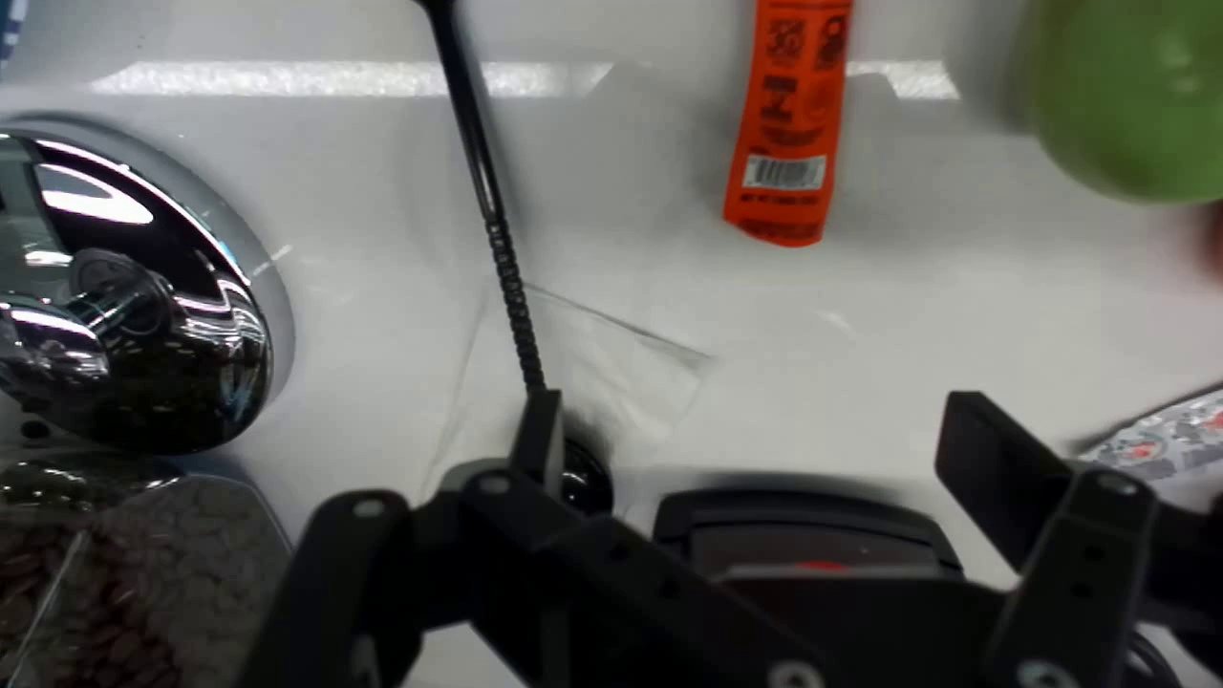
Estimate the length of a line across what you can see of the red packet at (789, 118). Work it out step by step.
Real size ~ 2.9 cm
Opposite edges: (743, 111), (840, 127)
Size in pixels = sqrt((840 - 743)**2 + (127 - 111)**2) = 98 px
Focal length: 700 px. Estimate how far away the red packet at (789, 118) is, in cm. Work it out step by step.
Distance = focal length * real size / size in pixels = 700 * 2.9 / 98 = 20.7 cm
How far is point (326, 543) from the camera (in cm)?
10.0
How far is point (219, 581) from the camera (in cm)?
26.6
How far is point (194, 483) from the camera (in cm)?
27.1
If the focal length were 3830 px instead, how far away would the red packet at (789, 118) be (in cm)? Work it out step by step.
Distance = focal length * real size / size in pixels = 3830 * 2.9 / 98 = 113.3 cm
